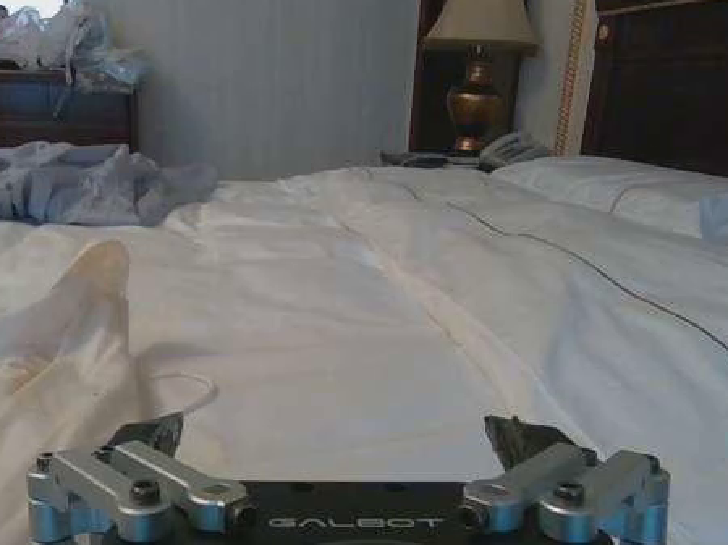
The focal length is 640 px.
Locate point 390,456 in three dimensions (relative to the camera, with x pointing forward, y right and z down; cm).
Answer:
(45.5, 1.8, 13.2)

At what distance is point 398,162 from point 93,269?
1.98 meters

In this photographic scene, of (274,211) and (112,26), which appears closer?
(274,211)

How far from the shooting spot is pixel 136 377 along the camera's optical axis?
51.2 centimetres

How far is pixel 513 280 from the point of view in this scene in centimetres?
71.5

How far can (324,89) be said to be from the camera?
3.66 meters

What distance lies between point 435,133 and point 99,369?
3352 millimetres

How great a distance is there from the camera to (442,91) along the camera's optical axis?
3622 mm

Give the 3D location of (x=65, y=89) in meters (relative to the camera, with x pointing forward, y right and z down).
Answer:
(2.812, -1.375, -0.846)

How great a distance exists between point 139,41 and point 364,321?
3.14 meters

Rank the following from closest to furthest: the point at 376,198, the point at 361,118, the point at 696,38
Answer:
1. the point at 376,198
2. the point at 696,38
3. the point at 361,118

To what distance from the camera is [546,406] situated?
50.2 centimetres

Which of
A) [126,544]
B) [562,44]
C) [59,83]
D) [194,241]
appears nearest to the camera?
[126,544]

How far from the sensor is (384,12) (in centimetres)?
362.7

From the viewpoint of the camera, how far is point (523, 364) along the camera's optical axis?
54.9 cm

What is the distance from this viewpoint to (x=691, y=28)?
1.76 meters

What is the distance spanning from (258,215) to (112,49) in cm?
220.6

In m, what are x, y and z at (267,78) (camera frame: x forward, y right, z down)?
(3.553, -0.545, -1.095)

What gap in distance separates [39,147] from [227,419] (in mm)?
993

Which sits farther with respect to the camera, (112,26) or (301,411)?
(112,26)

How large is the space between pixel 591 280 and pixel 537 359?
0.656 ft

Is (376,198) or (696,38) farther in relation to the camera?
(696,38)

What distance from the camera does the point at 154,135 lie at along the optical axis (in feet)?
11.35
